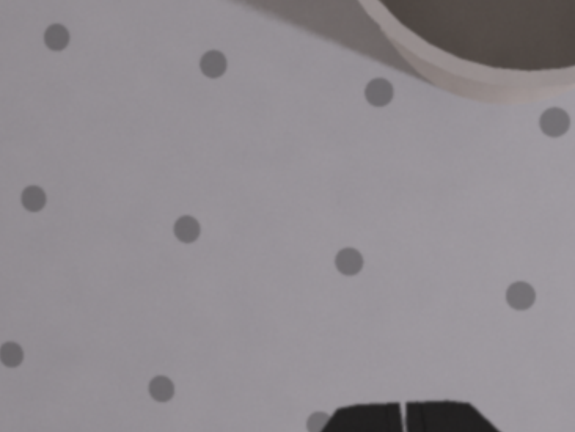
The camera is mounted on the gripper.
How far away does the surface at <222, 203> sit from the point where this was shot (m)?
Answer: It's 0.250 meters away.
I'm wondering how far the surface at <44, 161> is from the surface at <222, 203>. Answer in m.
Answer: They're about 0.058 meters apart.
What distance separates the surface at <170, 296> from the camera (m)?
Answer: Its depth is about 0.256 meters.
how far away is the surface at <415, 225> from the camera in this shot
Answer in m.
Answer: It's roughly 0.238 meters from the lens.
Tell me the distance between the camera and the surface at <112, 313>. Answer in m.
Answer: About 0.260 meters from the camera.
